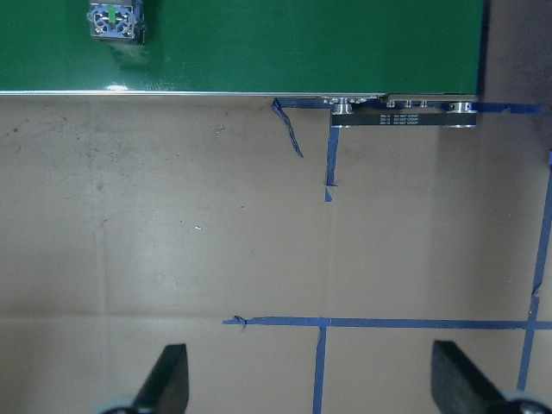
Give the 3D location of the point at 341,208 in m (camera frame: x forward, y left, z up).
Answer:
(0.432, -0.068, -0.001)

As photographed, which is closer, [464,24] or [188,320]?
[464,24]

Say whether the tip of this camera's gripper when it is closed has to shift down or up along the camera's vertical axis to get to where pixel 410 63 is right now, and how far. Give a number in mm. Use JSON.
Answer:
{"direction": "up", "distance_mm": 179}

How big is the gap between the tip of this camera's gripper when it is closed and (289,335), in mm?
310

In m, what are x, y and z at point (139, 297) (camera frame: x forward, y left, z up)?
(0.448, 0.155, -0.102)

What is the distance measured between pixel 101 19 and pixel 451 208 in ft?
1.245

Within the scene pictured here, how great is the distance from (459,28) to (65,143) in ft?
1.282

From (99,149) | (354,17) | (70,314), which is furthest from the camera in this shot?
(70,314)

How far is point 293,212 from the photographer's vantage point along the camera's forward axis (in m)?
0.432

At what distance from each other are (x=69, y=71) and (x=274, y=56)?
6.85 inches

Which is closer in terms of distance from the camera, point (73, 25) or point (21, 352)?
point (73, 25)

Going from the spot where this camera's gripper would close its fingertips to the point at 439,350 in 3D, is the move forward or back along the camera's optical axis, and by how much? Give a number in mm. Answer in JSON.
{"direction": "back", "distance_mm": 22}

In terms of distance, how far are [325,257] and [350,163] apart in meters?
0.106

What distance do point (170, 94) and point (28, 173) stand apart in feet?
0.648

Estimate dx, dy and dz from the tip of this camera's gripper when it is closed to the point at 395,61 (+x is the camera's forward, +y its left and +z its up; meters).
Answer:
(0.178, -0.087, 0.180)

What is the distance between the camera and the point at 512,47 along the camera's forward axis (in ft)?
1.321

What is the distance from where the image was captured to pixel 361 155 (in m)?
0.422

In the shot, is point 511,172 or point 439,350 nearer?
point 439,350

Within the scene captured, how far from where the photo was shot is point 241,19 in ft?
1.093

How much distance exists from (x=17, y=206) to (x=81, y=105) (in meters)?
0.130

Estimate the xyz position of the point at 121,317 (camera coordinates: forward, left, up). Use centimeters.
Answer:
(45.2, 17.6, -12.5)

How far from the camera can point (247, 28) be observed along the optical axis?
13.17 inches

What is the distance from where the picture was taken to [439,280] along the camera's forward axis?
0.447m

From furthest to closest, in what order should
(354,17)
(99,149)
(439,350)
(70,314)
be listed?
(70,314)
(99,149)
(354,17)
(439,350)

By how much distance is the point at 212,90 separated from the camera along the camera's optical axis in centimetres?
34.2

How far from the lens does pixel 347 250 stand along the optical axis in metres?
0.440

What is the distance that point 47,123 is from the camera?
0.413 m
